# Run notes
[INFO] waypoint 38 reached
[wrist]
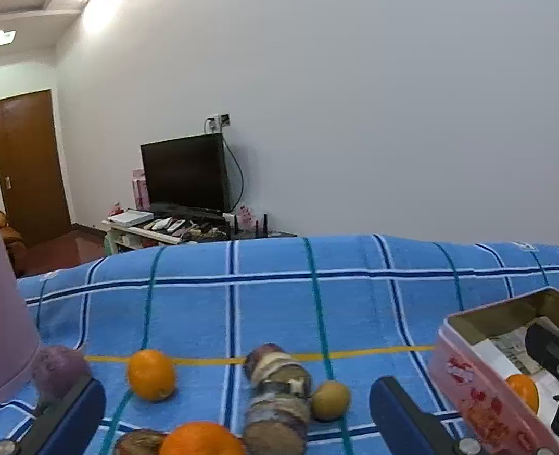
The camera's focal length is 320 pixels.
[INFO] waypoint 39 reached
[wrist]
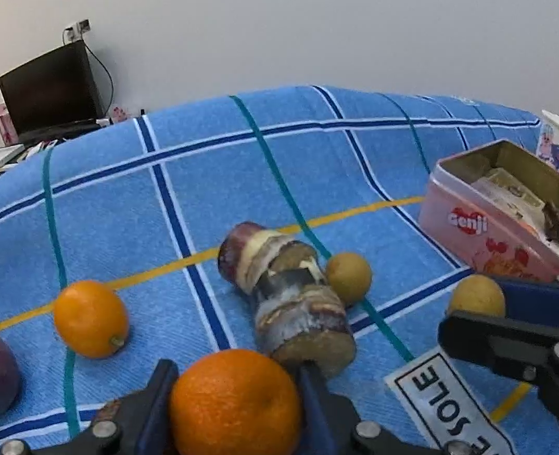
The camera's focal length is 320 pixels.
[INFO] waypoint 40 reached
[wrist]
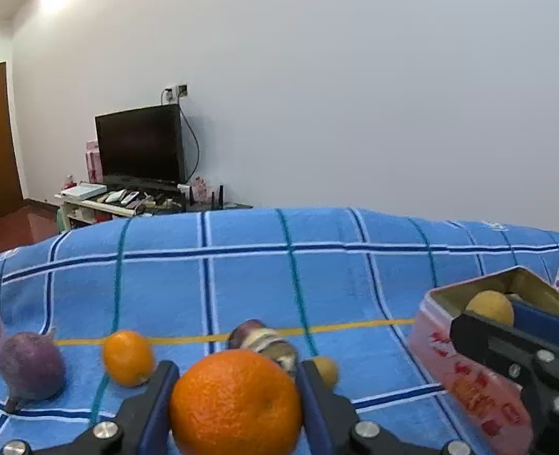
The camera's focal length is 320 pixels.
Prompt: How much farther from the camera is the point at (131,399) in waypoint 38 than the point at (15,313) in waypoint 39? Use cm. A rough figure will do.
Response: 5 cm

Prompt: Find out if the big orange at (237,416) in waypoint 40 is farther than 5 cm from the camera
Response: yep

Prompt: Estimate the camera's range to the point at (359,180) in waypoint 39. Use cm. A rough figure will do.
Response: about 25 cm

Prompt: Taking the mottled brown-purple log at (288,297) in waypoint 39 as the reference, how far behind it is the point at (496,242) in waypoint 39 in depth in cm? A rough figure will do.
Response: about 5 cm

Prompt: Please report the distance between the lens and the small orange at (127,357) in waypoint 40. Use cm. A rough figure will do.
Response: about 18 cm

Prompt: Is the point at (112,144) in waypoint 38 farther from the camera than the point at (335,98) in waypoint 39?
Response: yep

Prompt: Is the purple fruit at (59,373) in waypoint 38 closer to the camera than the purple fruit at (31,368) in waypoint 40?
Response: nope

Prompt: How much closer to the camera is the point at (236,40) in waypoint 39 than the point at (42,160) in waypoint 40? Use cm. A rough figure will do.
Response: 157 cm

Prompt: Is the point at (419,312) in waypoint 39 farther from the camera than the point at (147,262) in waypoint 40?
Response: nope

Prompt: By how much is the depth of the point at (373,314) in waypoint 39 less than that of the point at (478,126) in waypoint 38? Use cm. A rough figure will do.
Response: 86 cm

